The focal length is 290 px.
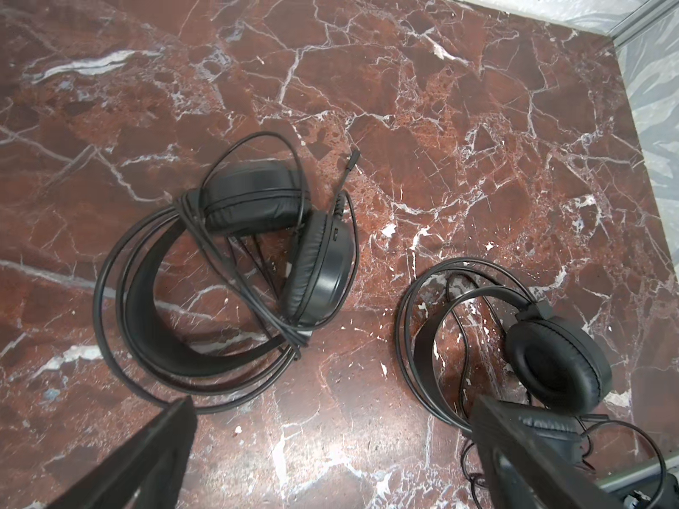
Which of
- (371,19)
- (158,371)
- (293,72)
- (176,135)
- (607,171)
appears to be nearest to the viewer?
(158,371)

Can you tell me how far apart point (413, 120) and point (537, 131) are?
0.236 meters

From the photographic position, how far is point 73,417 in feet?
0.812

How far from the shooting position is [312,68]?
37.8 centimetres

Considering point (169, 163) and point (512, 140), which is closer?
point (169, 163)

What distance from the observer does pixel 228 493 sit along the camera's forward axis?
0.272 meters

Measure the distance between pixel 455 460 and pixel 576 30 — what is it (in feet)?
2.479

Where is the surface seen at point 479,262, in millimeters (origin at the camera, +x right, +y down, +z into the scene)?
(191, 10, 394)

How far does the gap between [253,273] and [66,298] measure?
6.64 inches

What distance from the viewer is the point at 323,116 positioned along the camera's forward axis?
14.60 inches

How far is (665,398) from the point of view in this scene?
464 millimetres

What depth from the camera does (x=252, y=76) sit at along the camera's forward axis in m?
0.351

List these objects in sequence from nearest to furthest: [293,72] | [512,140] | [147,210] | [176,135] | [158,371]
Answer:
[158,371]
[147,210]
[176,135]
[293,72]
[512,140]

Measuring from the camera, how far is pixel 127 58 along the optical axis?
31.1 centimetres

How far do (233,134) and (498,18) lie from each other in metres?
0.507

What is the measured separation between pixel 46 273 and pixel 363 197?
332 millimetres

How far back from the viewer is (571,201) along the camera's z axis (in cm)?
47.9

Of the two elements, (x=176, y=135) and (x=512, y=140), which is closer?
(x=176, y=135)

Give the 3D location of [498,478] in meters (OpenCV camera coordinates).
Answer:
(0.045, 0.059, 0.082)

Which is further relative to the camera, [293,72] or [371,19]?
[371,19]

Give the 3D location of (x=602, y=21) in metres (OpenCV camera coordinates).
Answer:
(0.542, -0.450, 0.598)

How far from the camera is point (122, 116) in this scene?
30.0 centimetres

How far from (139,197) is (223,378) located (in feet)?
0.640
